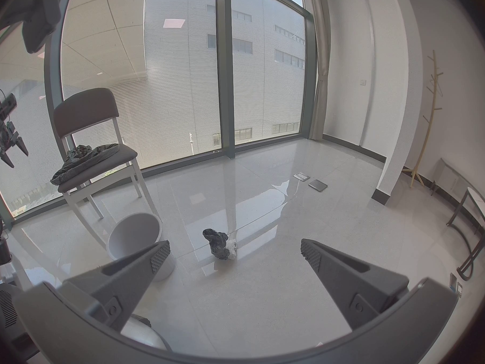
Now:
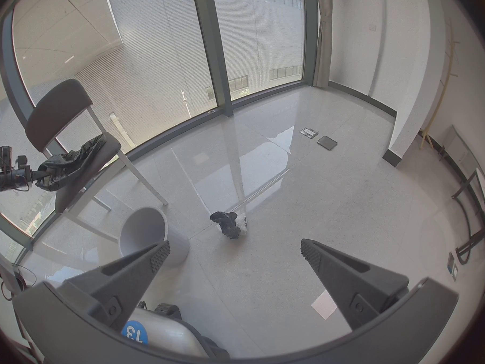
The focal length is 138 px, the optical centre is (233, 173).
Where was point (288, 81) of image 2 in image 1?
[287, 134]
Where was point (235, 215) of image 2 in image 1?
[226, 236]
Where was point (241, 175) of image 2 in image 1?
[235, 207]
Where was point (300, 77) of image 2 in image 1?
[297, 131]
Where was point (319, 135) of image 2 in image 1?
[311, 179]
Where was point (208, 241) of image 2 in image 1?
[195, 263]
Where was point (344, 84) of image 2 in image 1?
[337, 136]
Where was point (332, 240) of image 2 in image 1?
hidden
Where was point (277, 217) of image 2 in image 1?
[267, 247]
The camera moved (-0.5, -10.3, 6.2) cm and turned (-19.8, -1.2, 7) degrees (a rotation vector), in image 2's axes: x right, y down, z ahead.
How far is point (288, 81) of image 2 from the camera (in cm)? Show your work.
Match in image 1: (287, 134)
Lens distortion: too large to triangulate
Depth: about 163.6 cm
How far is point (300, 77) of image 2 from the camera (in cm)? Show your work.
Match in image 1: (297, 131)
Lens distortion: too large to triangulate
Depth: about 171.2 cm
